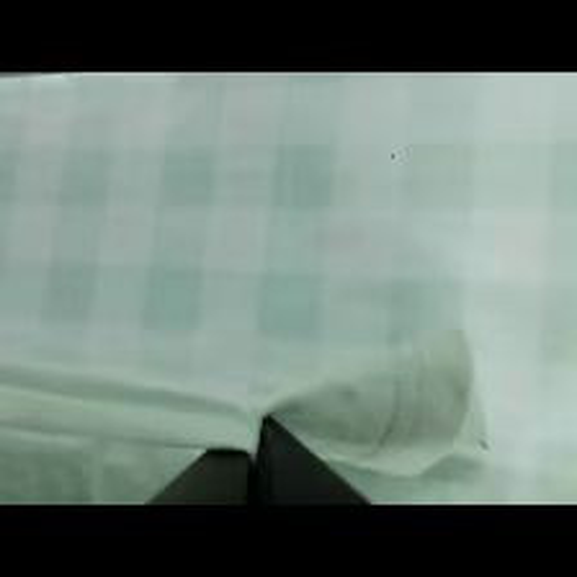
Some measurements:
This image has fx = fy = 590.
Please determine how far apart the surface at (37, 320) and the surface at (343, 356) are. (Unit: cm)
About 21.8 cm.
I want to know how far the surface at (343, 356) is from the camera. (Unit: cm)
Close to 34.5 cm.
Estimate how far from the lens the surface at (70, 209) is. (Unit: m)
Depth: 0.419 m.
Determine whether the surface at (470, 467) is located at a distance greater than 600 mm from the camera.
No
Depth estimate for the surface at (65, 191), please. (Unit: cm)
42.1 cm from the camera.
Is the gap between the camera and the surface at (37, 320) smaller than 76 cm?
Yes
